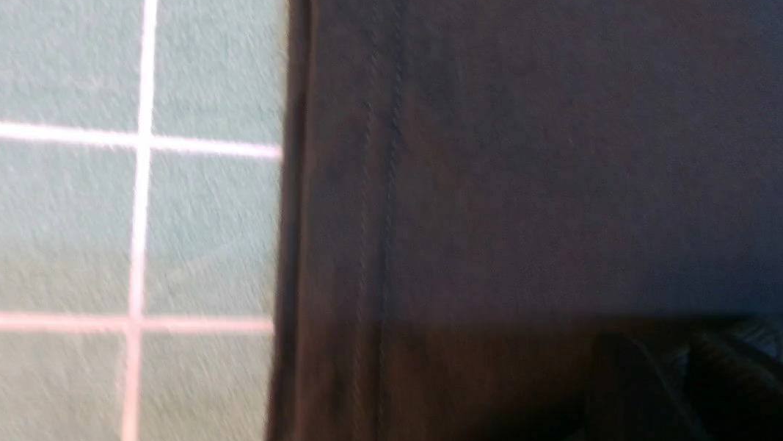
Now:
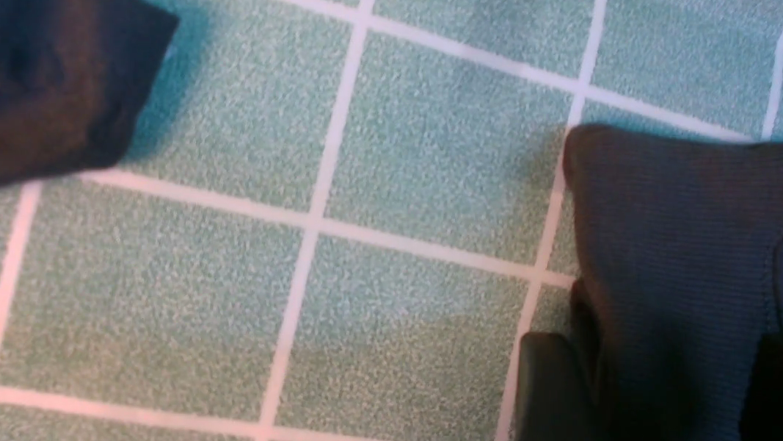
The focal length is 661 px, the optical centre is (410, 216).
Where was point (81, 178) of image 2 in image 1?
out of view
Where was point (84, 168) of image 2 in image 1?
out of view
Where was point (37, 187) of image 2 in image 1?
out of view
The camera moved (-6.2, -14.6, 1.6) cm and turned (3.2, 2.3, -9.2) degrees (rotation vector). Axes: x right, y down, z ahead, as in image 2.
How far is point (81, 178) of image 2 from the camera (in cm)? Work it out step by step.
In image 1: out of view, so can't triangulate
Estimated depth: about 11.2 cm
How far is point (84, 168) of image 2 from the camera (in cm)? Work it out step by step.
In image 1: out of view, so can't triangulate
Estimated depth: about 10.8 cm
